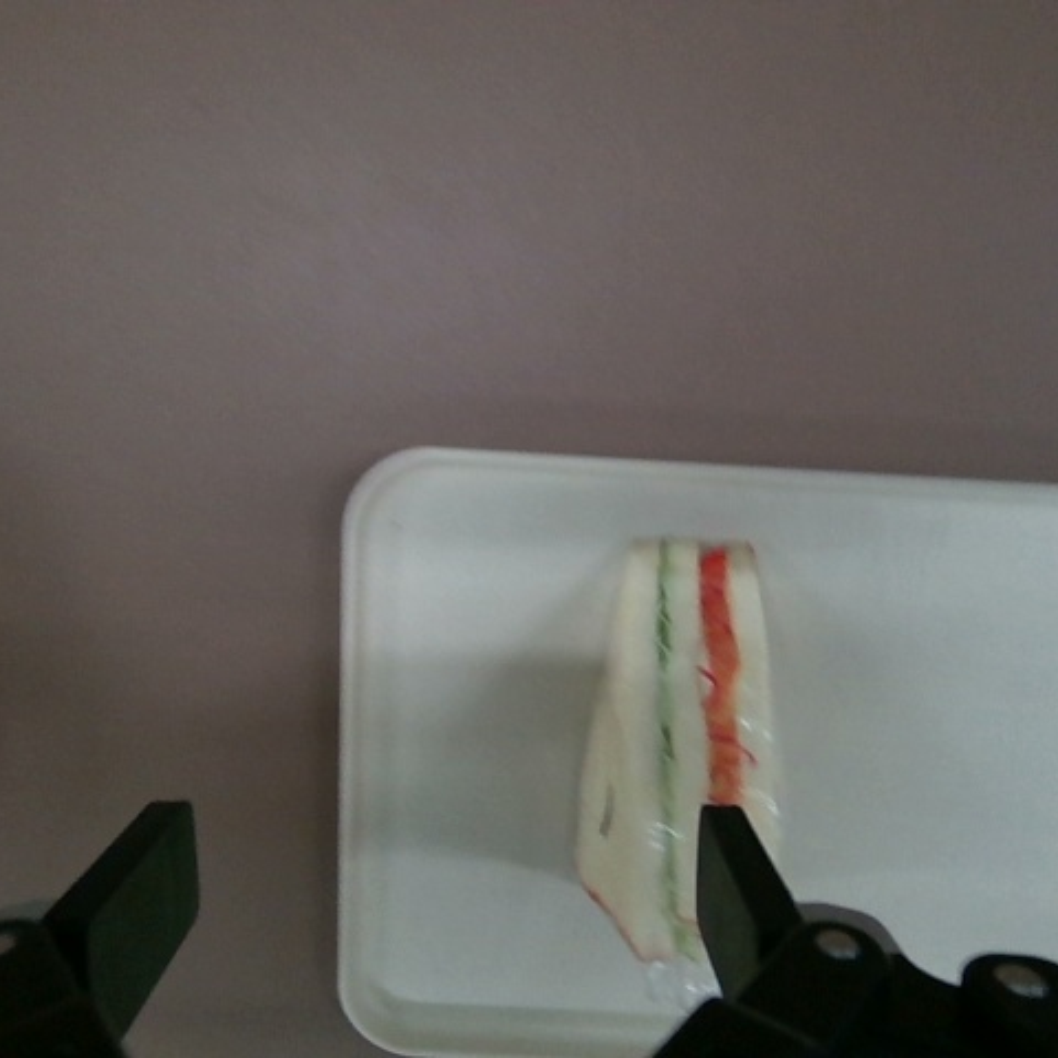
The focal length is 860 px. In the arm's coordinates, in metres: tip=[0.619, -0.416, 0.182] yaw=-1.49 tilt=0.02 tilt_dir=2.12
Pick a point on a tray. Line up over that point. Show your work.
Tray: at (997, 664)
Where the gripper would land: (492, 593)
Gap right in the picture ≈ 0.203 m
Gap up in the picture ≈ -0.032 m
Picture right, in the arm's axes = (cos(yaw), sin(yaw)) = (cos(-1.49), sin(-1.49)) = (0.081, -0.997)
Picture up, in the arm's axes = (-sin(yaw), cos(yaw)) = (0.997, 0.081)
Move = gap right · picture right + gap up · picture up = 0.203 · (0.081, -0.997) + (-0.032) · (0.997, 0.081) = (-0.015, -0.205) m
New position = tip + move = (0.619, -0.416) + (-0.015, -0.205) = (0.604, -0.621) m
Length of the move = √((-0.015)² + (-0.205)²) = 0.206 m
Lined up before moving (within 0.02 m)? 0.206 ≥ 0.02, so no
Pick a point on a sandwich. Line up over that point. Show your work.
Sandwich: at (682, 748)
Where the gripper would land: (492, 593)
Gap right in the picture ≈ 0.067 m
Gap up in the picture ≈ -0.044 m
Picture right, in the arm's axes = (cos(yaw), sin(yaw)) = (cos(-1.49), sin(-1.49)) = (0.081, -0.997)
Picture up, in the arm's axes = (-sin(yaw), cos(yaw)) = (0.997, 0.081)
Move = gap right · picture right + gap up · picture up = 0.067 · (0.081, -0.997) + (-0.044) · (0.997, 0.081) = (-0.038, -0.070) m
New position = tip + move = (0.619, -0.416) + (-0.038, -0.070) = (0.581, -0.486) m
Length of the move = √((-0.038)² + (-0.070)²) = 0.080 m
Lined up before moving (within 0.02 m)? 0.080 ≥ 0.02, so no
